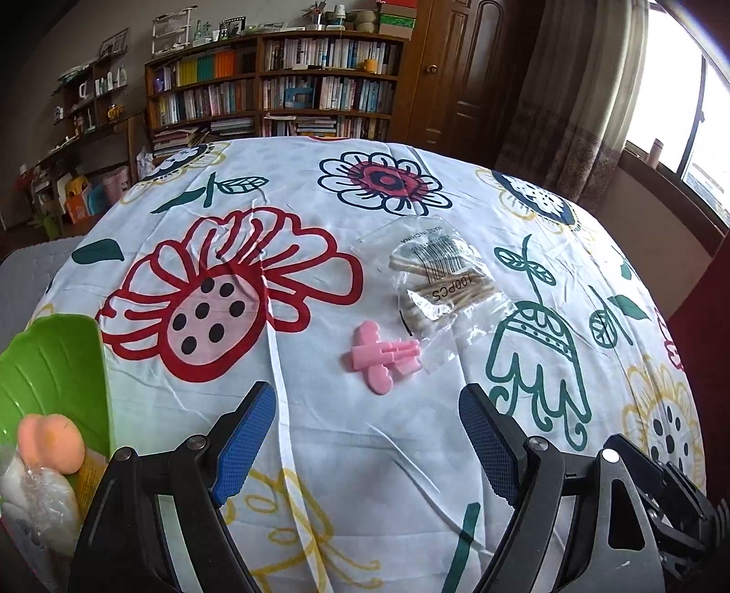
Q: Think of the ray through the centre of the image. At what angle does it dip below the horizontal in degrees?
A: approx. 49 degrees
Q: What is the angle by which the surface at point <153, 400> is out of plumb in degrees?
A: approx. 90 degrees
